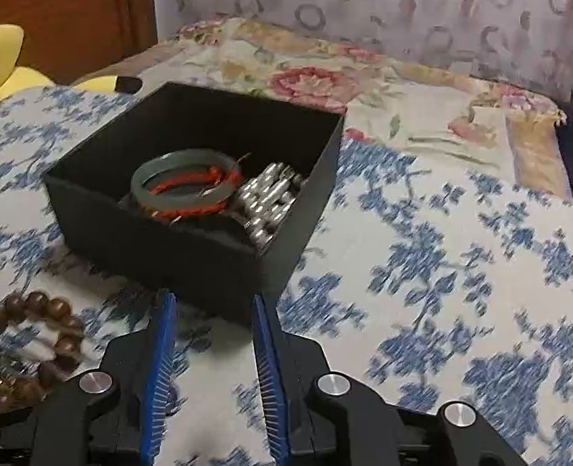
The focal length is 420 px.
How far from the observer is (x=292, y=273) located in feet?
0.737

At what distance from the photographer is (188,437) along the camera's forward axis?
0.512ft

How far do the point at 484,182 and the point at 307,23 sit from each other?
6.363 ft

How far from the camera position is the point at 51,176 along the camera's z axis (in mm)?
191

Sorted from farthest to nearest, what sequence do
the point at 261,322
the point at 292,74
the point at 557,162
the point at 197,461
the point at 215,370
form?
the point at 292,74 > the point at 557,162 > the point at 215,370 > the point at 197,461 > the point at 261,322

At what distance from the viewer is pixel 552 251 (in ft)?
0.810

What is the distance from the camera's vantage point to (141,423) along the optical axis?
7.0 cm

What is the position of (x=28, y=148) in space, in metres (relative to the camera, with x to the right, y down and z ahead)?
(-0.224, -0.073, 0.309)

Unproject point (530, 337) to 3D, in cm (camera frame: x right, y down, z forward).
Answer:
(13.8, 5.9, 19.8)

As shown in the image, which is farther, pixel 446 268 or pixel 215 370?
pixel 446 268

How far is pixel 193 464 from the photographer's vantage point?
0.485 feet

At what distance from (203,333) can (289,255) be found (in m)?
0.056

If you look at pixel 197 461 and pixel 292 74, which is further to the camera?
pixel 292 74

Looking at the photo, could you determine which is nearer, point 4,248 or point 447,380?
point 447,380

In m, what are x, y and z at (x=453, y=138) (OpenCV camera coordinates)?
(0.410, -0.216, 0.936)

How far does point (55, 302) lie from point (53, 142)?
0.193m

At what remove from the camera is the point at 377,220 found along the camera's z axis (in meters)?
0.262

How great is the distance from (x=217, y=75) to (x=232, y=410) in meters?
1.071

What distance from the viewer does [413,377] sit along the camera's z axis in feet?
0.602

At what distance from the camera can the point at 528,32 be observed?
1.586 m

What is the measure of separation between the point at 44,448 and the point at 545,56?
2.223 m

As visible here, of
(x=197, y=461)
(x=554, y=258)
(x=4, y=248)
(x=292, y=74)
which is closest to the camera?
(x=197, y=461)

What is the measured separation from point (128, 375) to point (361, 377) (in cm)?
12.8
